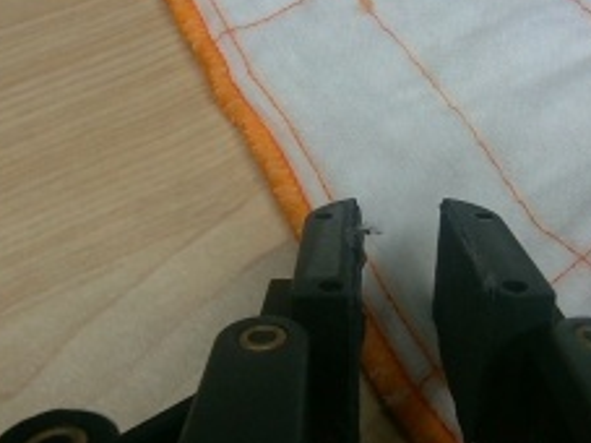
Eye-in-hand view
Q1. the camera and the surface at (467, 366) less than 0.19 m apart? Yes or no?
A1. Yes

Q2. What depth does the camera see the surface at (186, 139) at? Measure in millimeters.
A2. 137 mm

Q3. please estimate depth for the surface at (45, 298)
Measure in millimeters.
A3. 122 mm

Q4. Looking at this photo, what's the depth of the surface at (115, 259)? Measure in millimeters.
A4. 124 mm

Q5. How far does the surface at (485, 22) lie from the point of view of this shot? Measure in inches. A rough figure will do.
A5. 6 in

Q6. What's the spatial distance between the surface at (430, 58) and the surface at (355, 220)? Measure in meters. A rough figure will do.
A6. 0.06 m

